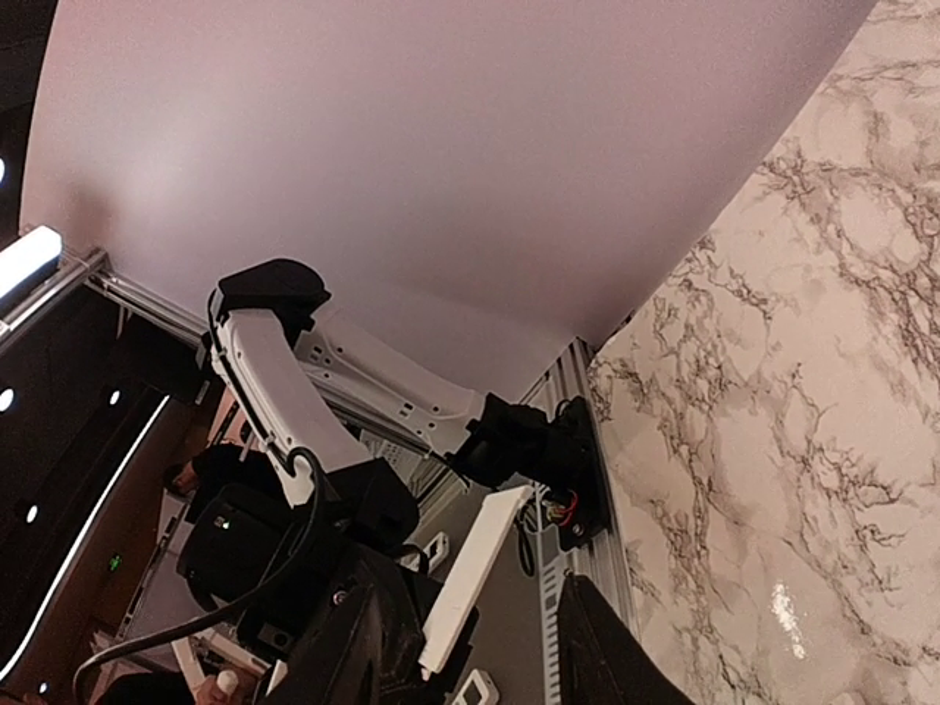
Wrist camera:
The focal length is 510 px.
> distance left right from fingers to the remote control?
Right 0.2 inches.
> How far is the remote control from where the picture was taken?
5.4 inches.
